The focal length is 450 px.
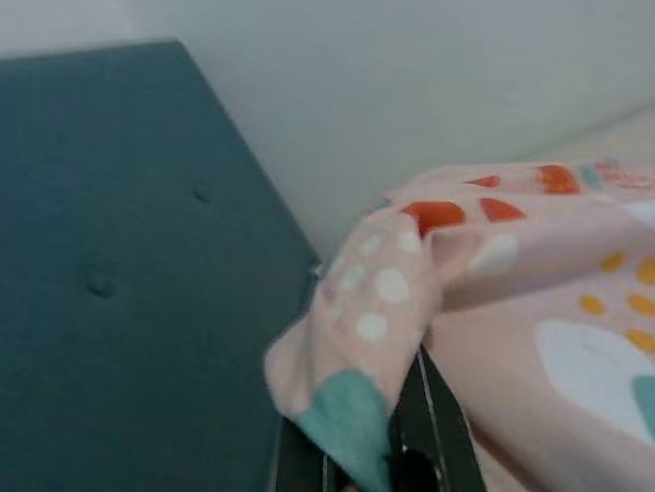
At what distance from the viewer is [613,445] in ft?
0.264

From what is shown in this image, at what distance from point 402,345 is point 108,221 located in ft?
1.342

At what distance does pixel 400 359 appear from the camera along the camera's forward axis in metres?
0.073

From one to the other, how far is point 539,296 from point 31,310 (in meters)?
0.344

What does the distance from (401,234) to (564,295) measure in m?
0.050

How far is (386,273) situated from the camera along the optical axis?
0.276 feet

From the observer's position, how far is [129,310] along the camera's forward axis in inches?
15.89

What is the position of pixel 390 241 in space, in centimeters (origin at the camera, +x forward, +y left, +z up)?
(9.1, -1.3, 0.1)

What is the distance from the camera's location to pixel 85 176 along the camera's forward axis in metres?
0.416

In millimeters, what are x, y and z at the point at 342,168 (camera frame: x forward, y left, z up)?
(828, -29, 142)

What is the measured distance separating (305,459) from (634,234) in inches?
4.12

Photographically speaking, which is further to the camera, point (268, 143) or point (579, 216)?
point (268, 143)

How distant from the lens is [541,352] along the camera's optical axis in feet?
0.315

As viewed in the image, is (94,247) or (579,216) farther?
(94,247)

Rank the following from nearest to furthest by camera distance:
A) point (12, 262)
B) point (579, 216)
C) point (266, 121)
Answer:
point (579, 216), point (12, 262), point (266, 121)

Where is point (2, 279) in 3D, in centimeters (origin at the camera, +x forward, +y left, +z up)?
(31.8, 22.7, -2.3)

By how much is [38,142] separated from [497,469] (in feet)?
1.406

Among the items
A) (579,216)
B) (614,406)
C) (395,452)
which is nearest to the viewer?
(395,452)

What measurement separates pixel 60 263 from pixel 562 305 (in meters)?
0.371

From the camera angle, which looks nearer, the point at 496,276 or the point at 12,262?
the point at 496,276

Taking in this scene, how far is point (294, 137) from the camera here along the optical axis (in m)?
0.816

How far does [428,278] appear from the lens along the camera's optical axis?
86mm

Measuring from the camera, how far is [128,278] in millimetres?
417
